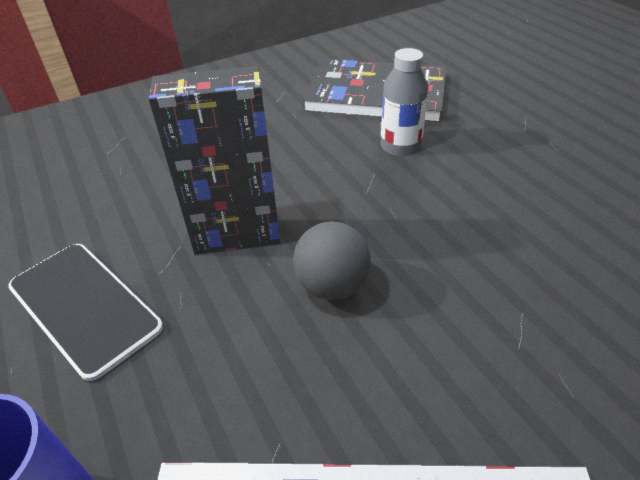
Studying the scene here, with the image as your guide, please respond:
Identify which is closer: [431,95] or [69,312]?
[69,312]

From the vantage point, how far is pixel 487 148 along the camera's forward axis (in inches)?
24.90

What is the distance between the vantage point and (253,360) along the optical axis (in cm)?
42.9

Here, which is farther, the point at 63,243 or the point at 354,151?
the point at 354,151

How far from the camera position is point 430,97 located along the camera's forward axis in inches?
27.24

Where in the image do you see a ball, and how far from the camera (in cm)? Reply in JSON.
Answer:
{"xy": [332, 260], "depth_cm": 42.5}

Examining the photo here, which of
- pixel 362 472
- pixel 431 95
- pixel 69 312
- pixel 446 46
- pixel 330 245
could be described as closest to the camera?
pixel 362 472

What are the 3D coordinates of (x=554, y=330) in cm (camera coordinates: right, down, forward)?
(19.9, 7.7, 44.0)

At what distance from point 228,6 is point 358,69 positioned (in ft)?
7.871

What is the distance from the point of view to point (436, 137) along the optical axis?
0.653 metres

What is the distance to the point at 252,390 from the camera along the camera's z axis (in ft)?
1.343

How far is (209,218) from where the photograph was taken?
19.24 inches

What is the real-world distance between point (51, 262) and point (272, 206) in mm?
225

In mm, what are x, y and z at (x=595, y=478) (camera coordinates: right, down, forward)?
(188, 162, 353)

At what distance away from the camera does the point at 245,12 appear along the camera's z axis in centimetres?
277.7

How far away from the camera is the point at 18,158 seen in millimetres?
653

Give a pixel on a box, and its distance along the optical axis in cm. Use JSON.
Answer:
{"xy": [218, 156], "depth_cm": 44.3}

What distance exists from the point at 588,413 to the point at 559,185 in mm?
278

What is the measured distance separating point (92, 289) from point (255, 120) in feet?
0.725
